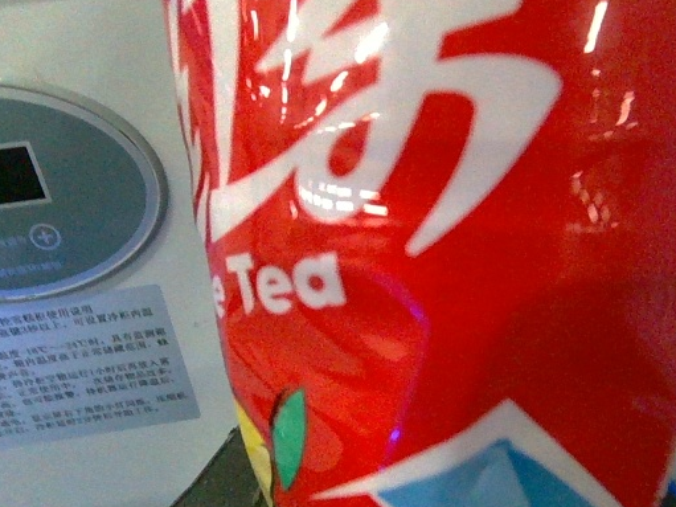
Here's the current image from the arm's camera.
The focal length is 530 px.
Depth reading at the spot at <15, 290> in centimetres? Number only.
19.9
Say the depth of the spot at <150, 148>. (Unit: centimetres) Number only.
18.0
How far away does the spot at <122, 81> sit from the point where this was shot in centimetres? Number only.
16.9
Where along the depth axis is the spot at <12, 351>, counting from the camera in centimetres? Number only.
21.6
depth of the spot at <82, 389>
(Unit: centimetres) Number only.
23.2
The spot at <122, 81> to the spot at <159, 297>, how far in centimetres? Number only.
8.3
